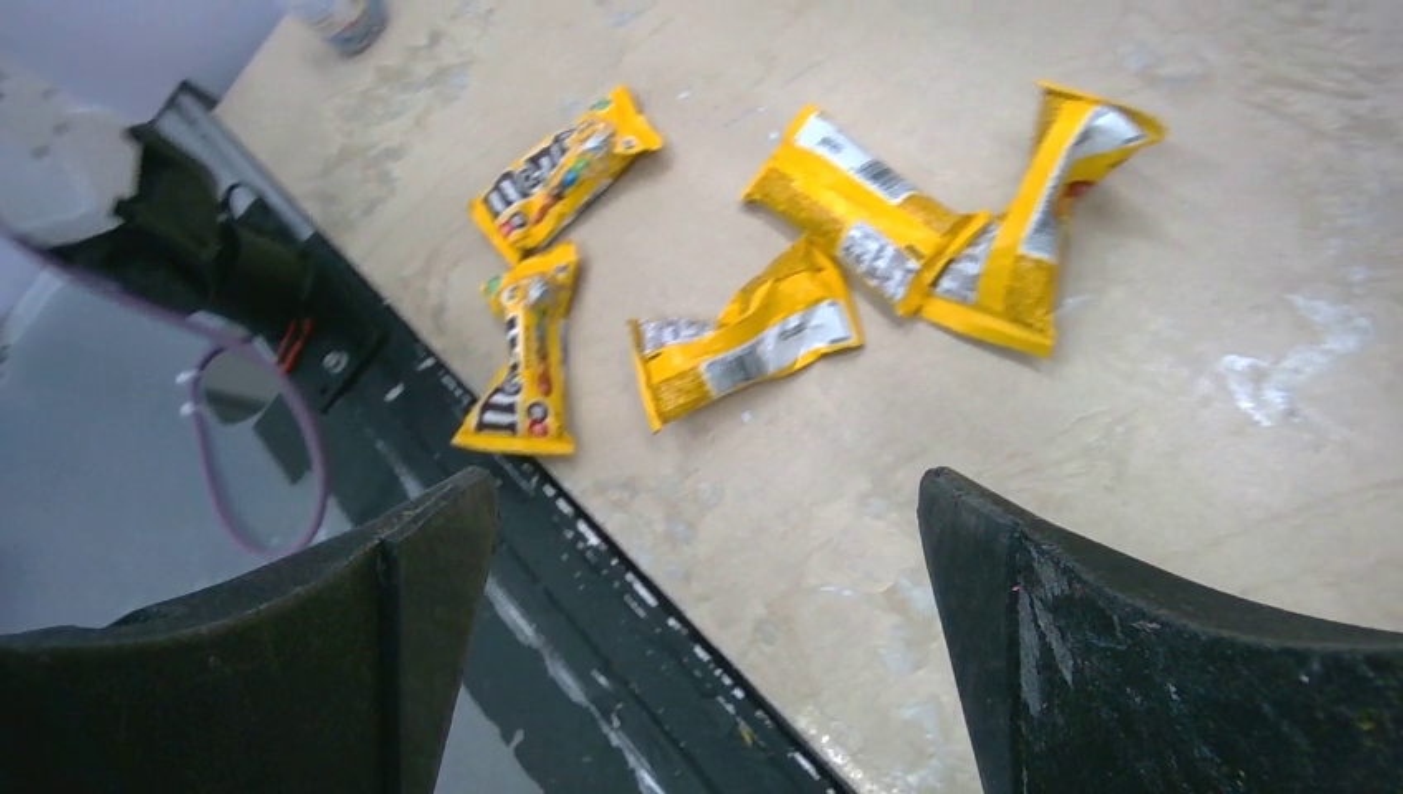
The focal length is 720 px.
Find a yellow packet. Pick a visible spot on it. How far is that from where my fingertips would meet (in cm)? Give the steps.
Where the fingertips would meet: at (707, 482), depth ≈ 15.0 cm
Yellow packet: at (786, 323), depth ≈ 36.1 cm
Ahead = object depth - fingertip depth = 36.1 - 15.0 = 21.1 cm
Right of the fingertips ≈ 3.7 cm
Down from the fingertips ≈ -5.8 cm
Straight-line distance = √(ahead² + right² + down²) = √(21.1² + 3.7² + (-5.8)²) = 22.2 cm
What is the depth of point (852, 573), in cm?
34.0
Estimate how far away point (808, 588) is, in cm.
34.6
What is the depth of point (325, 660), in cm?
8.4
